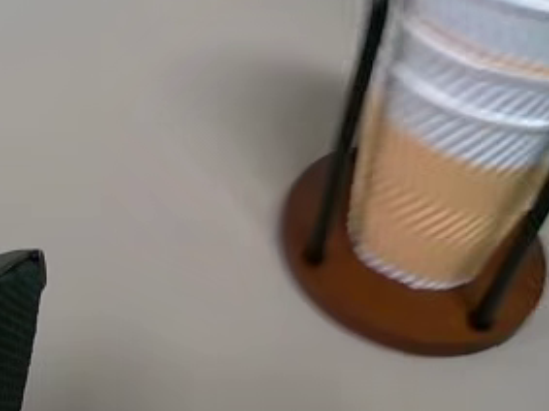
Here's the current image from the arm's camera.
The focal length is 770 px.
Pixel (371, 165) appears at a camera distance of 0.26 m.
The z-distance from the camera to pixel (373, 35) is 0.24 m.
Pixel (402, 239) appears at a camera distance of 0.27 m.
